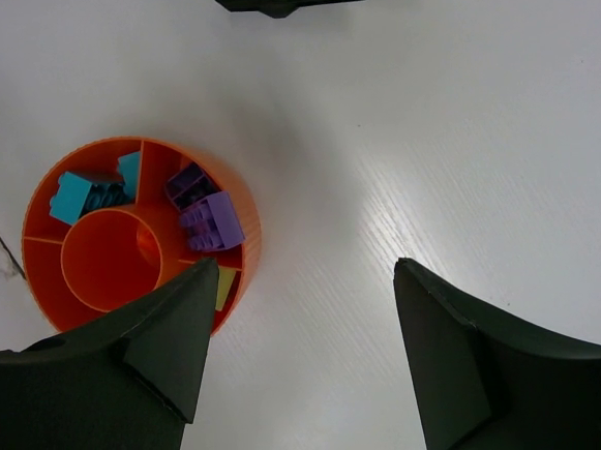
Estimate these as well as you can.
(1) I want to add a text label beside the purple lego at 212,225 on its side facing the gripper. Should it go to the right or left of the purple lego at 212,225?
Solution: right
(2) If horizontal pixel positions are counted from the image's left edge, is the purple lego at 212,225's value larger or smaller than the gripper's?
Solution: smaller
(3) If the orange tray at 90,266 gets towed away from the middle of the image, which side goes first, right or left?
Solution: left
